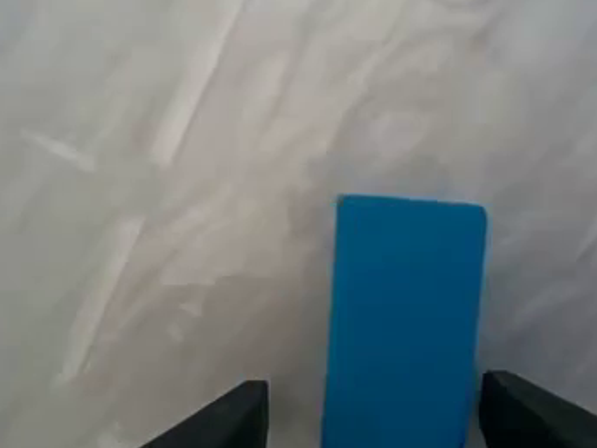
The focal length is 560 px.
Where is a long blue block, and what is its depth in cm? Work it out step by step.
Pixel: (408, 261)
Opposite edges: (324, 401), (471, 411)
Size in pixels = √((471 − 324)² + (411 − 401)²) = 147 px
Actual size ≈ 2.4 cm
Depth = focal length × actual size / size in pixels = 560 × 2.4 / 147 = 9.1 cm
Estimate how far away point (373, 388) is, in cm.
9.4
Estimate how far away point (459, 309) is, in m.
0.091
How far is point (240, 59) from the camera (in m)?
0.098
